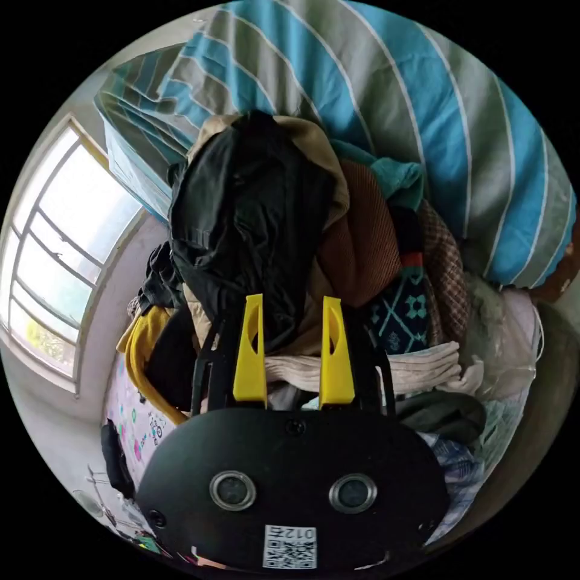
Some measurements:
Question: Along the viewing direction, how far away is the spot at pixel x=148, y=341, in centimetres?
Answer: Approximately 51 cm.

